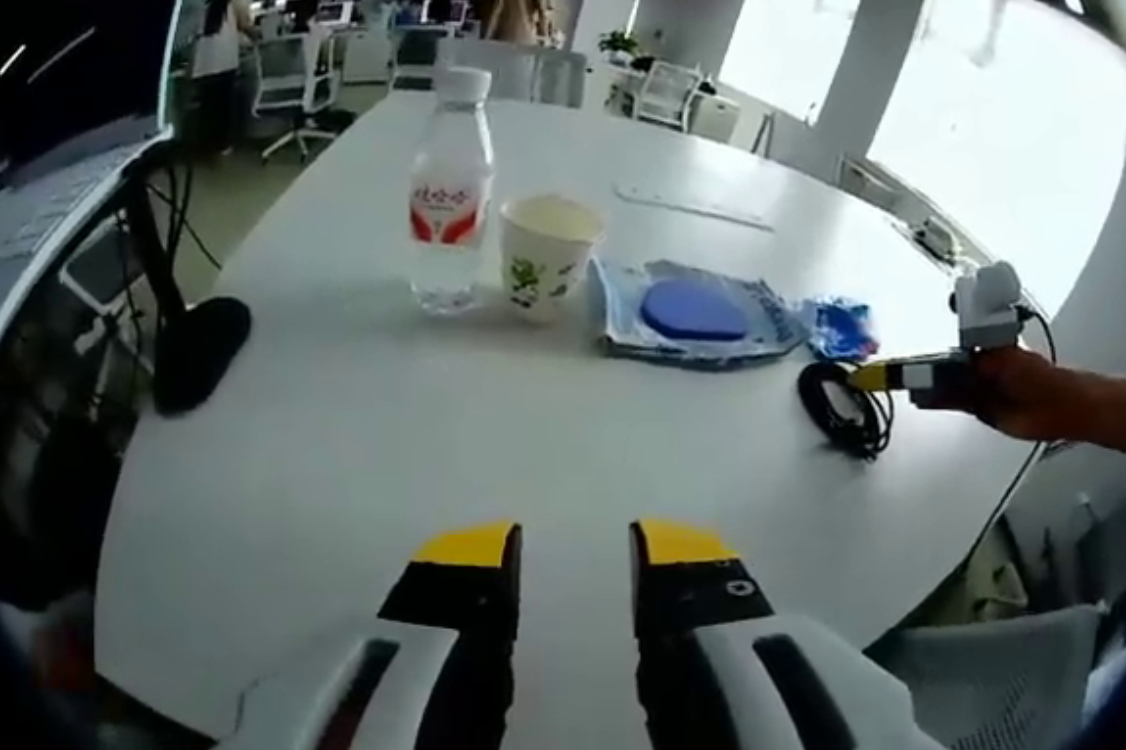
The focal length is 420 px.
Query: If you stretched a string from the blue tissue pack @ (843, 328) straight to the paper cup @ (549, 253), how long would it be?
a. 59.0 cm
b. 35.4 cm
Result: b.
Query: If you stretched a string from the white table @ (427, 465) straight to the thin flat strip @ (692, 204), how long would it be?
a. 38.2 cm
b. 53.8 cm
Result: b.
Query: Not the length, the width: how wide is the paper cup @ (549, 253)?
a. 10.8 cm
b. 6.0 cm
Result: b.
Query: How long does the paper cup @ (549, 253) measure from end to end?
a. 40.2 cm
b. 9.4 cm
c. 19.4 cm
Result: b.
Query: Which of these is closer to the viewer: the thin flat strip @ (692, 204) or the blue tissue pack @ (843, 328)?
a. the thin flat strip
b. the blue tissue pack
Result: b.
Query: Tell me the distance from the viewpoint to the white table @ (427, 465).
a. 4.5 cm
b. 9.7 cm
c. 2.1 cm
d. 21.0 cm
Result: d.
